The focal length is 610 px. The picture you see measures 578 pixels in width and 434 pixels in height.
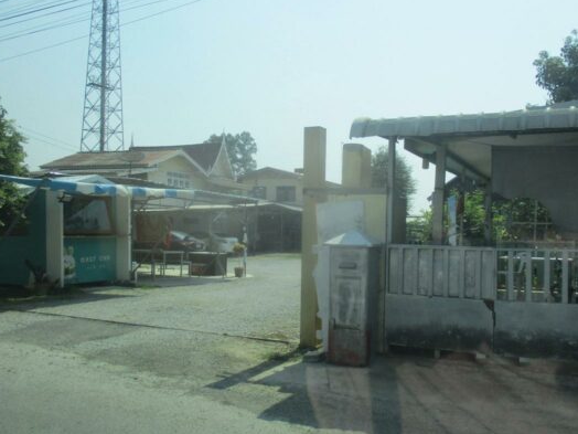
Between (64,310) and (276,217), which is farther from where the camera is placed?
(276,217)

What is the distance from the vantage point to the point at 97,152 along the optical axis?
3721cm

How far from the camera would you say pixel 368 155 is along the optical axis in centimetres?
899

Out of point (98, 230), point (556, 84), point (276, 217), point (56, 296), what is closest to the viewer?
point (56, 296)

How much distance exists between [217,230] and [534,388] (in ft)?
107

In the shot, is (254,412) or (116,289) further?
(116,289)

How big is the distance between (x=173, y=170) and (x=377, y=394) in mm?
31759

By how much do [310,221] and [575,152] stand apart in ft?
12.0

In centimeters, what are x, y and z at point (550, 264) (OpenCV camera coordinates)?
(313, 57, 728)

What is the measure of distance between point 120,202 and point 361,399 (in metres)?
11.6

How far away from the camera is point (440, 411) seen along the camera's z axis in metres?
5.57

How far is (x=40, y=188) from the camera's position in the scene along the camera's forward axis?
40.9ft

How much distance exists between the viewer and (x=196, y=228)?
119 ft

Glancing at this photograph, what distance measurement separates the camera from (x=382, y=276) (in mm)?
7693

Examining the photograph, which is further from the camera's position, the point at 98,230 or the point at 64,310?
the point at 98,230

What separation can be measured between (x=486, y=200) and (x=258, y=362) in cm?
585

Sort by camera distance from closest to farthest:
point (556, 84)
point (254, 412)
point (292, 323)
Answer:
point (254, 412) < point (292, 323) < point (556, 84)

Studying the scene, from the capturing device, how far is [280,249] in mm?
36266

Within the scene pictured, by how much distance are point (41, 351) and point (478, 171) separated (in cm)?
806

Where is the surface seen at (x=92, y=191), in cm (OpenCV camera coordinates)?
(-412, -53, 1286)

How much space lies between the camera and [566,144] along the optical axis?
26.5 feet

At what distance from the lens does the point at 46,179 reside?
12.5 m

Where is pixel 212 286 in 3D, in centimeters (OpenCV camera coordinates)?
(-198, 180, 1585)
